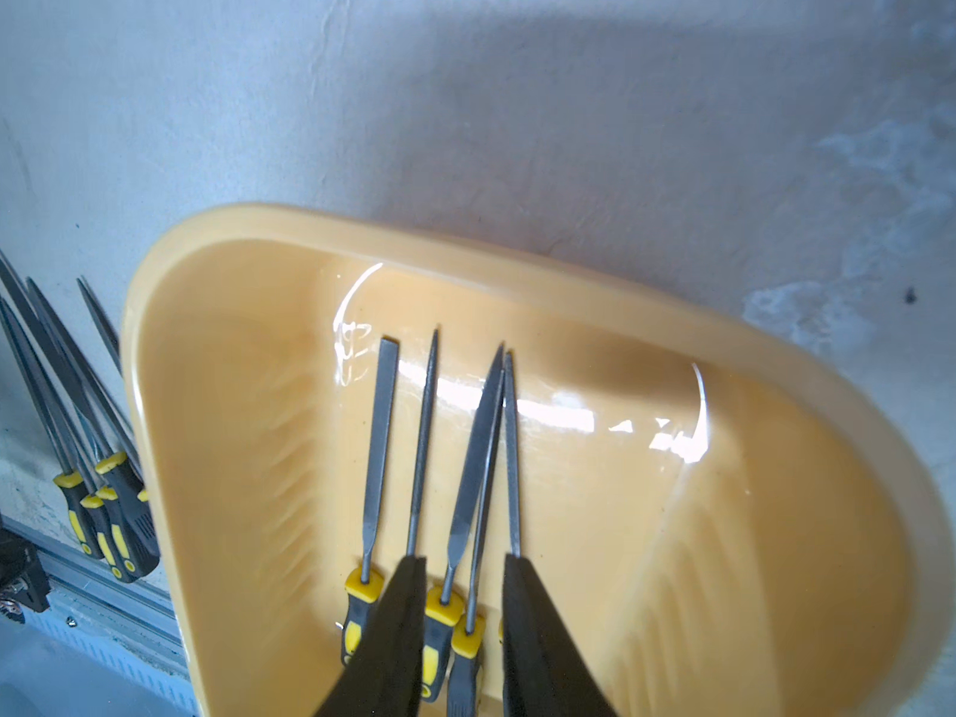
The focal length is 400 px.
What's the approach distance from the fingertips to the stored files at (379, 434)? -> 6.7 cm.
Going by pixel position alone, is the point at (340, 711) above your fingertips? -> No.
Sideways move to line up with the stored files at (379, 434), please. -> Left by 3.5 cm.
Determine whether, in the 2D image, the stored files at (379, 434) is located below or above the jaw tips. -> Above.
